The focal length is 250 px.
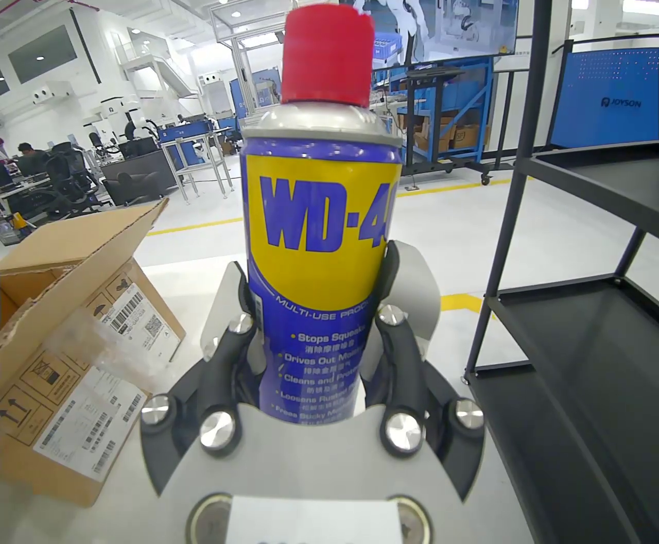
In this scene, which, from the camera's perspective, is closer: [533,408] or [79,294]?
[79,294]

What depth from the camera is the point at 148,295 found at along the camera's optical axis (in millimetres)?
332

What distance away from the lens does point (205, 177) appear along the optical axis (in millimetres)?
4164

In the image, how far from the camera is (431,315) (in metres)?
0.087

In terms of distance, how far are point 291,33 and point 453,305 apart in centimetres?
140.2

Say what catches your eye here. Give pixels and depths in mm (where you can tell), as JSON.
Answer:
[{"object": "box", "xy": [77, 289]}, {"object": "spray can", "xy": [320, 248], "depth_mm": 81}]

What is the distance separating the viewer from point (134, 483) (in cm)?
23.8

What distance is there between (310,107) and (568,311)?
807mm

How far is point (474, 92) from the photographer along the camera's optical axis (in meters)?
2.557

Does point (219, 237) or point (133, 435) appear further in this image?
point (219, 237)

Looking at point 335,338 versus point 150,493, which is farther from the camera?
point 150,493

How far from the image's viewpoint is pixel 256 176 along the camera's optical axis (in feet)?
0.258

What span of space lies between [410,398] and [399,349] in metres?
0.015

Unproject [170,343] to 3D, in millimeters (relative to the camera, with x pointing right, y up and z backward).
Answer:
(-230, -124, -367)

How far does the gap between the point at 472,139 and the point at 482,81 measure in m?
0.637

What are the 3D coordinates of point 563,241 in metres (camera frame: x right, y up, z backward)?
(1.629, 0.140, -1.537)

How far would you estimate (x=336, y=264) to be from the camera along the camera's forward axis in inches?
3.32

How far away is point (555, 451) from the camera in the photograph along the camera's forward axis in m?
0.624
